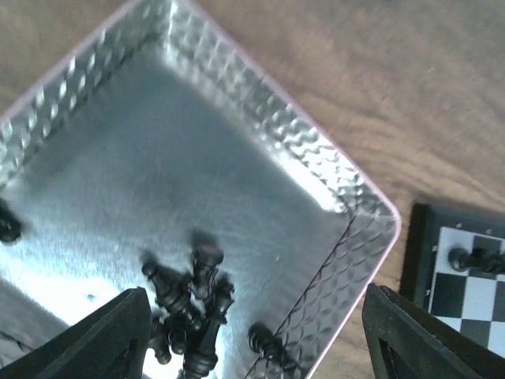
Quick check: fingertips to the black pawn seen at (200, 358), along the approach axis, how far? 4.1 cm
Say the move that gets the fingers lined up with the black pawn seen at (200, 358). 3.0 cm to the left, then 8.0 cm down
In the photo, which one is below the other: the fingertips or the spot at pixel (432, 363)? the spot at pixel (432, 363)
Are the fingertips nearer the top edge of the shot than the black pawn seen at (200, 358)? yes
